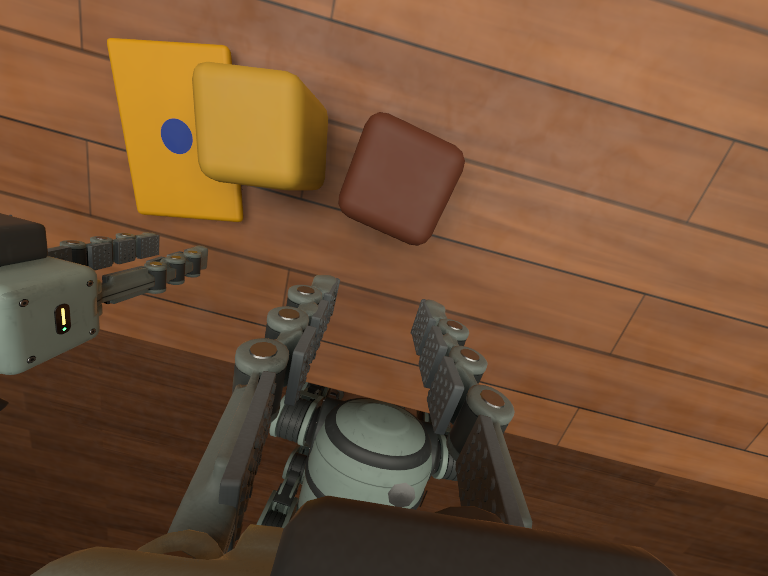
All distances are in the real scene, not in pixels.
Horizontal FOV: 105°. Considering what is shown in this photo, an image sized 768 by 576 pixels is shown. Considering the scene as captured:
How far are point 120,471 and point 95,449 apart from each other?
16.9 centimetres

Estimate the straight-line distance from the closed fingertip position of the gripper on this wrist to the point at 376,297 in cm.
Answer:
24.4

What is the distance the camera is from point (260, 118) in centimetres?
23.4

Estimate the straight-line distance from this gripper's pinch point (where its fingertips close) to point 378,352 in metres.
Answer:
0.279

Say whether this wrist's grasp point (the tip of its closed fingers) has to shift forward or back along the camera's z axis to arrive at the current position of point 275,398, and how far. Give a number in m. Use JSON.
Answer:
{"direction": "back", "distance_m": 0.058}

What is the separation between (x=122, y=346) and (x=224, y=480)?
1699 millimetres

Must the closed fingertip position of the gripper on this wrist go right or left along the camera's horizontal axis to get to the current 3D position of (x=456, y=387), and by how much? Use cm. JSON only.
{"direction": "right", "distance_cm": 2.8}

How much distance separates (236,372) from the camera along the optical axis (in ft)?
0.278

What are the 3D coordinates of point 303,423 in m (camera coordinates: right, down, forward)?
(-0.169, 0.284, 0.624)

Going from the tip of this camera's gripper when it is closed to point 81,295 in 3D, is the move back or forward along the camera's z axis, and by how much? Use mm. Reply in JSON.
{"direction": "forward", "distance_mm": 31}

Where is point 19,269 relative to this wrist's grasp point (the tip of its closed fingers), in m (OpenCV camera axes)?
(-0.194, -0.027, 0.013)

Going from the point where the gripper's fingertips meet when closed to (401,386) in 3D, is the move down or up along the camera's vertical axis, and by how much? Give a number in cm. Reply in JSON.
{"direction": "down", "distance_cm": 12.6}

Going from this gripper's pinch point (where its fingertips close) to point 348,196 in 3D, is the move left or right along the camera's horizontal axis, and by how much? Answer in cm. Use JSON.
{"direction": "left", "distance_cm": 2.6}

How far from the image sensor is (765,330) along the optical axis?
0.380 m

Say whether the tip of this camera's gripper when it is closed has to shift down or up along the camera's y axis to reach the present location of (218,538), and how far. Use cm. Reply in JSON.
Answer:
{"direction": "down", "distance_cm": 2.6}

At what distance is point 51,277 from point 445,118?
346 millimetres

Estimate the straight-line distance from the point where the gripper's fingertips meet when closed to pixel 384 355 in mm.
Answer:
281

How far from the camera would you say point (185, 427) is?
1.436 metres

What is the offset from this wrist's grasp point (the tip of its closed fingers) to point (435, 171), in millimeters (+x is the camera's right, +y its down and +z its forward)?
(45, -111, 90)

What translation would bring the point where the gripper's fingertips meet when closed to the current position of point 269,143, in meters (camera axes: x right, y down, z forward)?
(-0.088, -0.133, 0.090)
